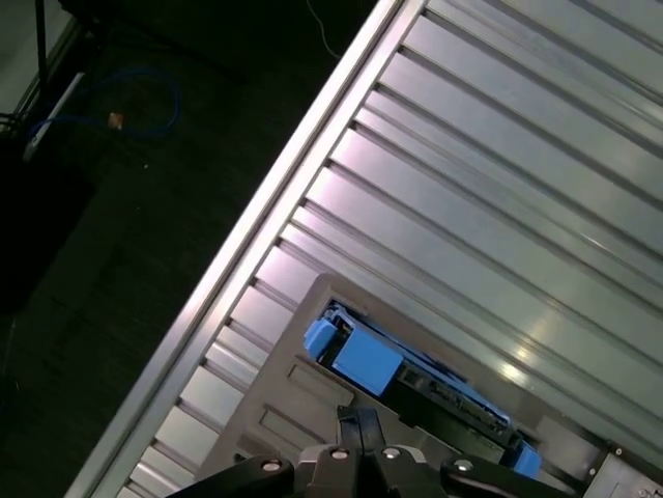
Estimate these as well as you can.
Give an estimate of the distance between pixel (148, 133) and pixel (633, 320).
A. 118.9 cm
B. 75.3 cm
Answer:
A
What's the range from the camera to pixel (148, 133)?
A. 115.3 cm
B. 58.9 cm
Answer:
A
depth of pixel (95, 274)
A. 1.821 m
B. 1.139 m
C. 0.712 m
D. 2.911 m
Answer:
B
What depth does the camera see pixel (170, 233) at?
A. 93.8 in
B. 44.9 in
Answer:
B
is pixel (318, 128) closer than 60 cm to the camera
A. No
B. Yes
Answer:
B
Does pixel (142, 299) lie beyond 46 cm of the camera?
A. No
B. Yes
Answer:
B
